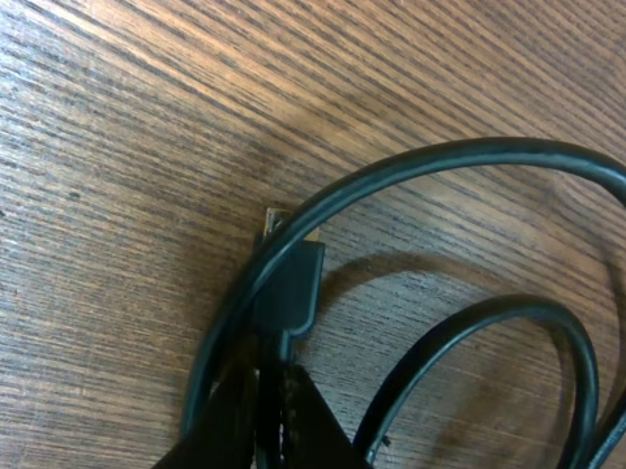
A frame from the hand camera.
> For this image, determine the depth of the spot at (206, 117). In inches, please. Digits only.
3.4
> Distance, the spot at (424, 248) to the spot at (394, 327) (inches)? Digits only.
0.9
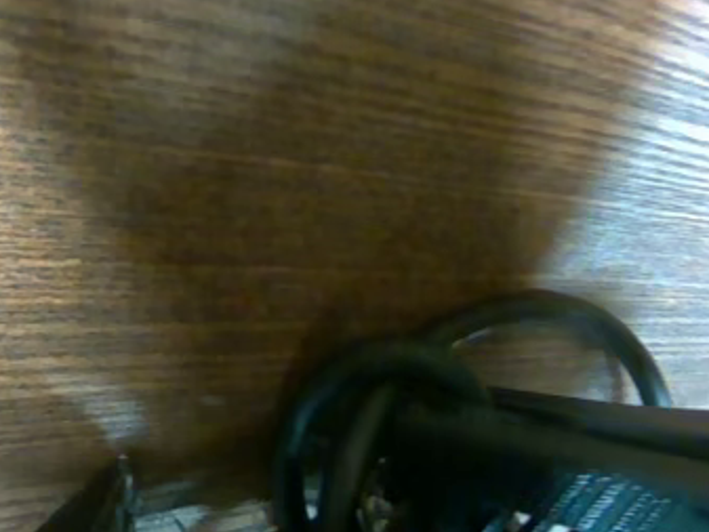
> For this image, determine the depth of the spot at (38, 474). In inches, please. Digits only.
3.4
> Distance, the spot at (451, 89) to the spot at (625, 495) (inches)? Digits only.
2.2
